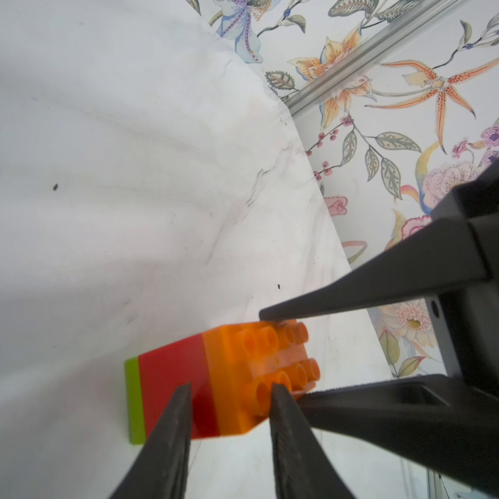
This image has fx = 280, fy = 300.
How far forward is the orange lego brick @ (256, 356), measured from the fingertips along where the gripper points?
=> 0.4 inches
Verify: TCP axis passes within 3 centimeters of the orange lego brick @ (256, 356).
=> yep
